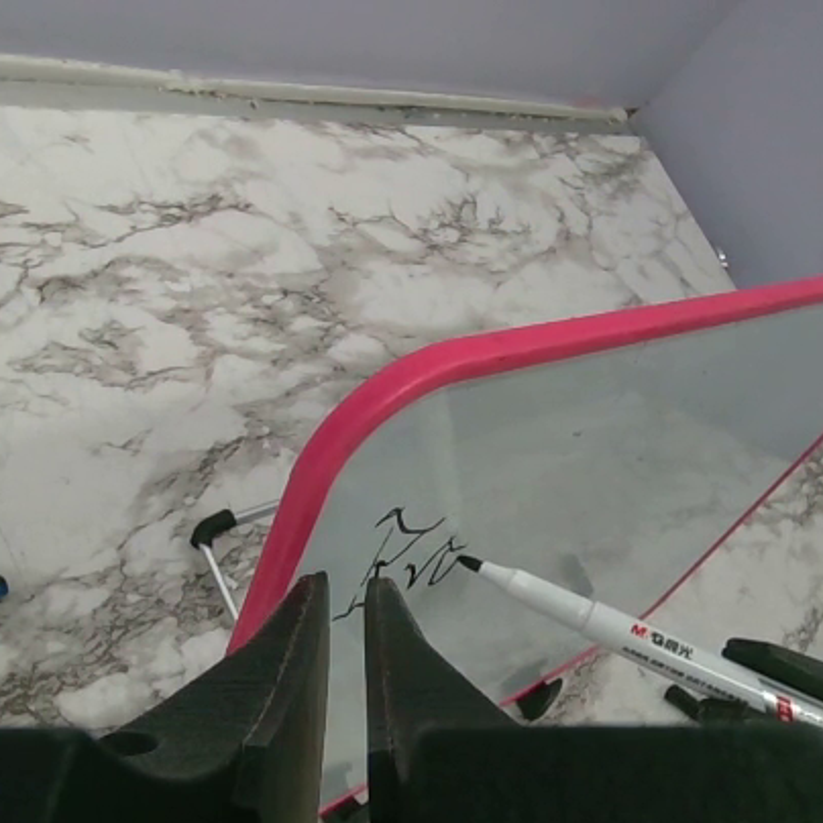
range to the marker at (705, 673) from gripper tips	3.7 in
the whiteboard at (606, 465) offset left or right	2.6 in to the right
gripper advance to level with the whiteboard at (606, 465)	2.4 in
